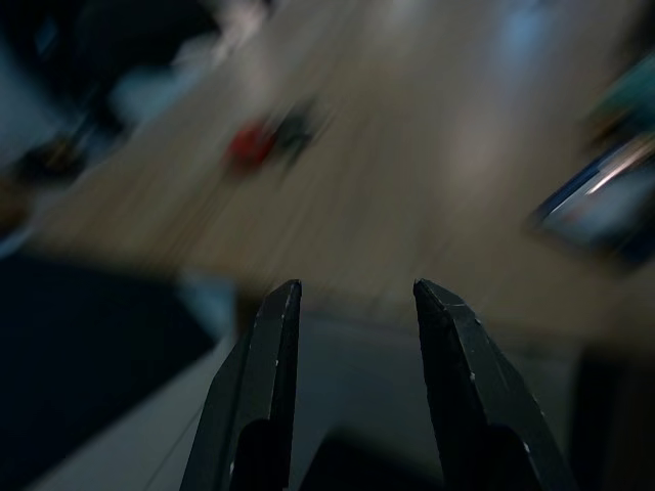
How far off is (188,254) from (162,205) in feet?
0.243

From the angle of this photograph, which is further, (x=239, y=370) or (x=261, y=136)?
(x=261, y=136)

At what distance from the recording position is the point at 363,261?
27.1cm

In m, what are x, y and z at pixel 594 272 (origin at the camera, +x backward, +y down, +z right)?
(-0.237, 0.014, 0.157)

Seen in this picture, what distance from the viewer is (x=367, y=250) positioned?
0.911 ft

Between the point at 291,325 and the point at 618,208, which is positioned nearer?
the point at 291,325

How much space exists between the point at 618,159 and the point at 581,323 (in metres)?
0.165

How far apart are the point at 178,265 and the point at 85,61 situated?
0.799 metres

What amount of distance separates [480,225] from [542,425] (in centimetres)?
23.1

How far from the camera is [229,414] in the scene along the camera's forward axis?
66 mm

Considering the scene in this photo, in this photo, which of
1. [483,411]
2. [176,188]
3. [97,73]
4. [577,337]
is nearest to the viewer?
[483,411]

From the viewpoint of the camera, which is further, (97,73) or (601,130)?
(97,73)

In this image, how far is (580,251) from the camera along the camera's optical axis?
0.250m

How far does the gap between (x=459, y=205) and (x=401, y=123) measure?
0.134m

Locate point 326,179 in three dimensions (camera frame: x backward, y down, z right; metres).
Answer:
(-0.343, -0.058, 0.000)

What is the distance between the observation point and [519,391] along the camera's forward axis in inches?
2.73

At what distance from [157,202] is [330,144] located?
0.532 ft

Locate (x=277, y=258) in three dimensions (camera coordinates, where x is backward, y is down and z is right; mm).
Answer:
(-284, 7, -34)

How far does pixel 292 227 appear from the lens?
0.305m

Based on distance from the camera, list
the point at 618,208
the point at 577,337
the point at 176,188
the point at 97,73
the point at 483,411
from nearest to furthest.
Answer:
the point at 483,411
the point at 577,337
the point at 618,208
the point at 176,188
the point at 97,73

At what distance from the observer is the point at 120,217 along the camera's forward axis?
13.57 inches

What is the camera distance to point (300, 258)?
28.1cm

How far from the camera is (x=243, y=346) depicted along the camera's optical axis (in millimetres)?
80
